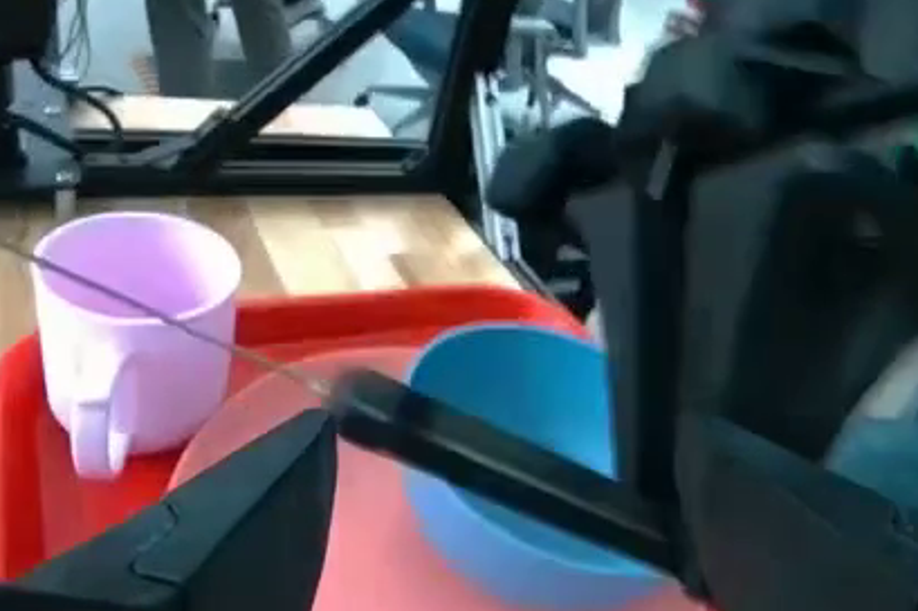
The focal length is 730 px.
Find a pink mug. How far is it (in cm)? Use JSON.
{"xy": [133, 329], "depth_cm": 29.3}
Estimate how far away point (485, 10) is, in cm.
56.1
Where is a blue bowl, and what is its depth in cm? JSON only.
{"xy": [492, 362], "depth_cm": 37.1}
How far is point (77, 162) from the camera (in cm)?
51.5
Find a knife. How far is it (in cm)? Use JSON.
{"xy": [492, 463], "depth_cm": 12.5}
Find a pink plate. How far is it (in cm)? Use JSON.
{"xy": [380, 609], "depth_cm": 30.9}
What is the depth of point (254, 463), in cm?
8.4
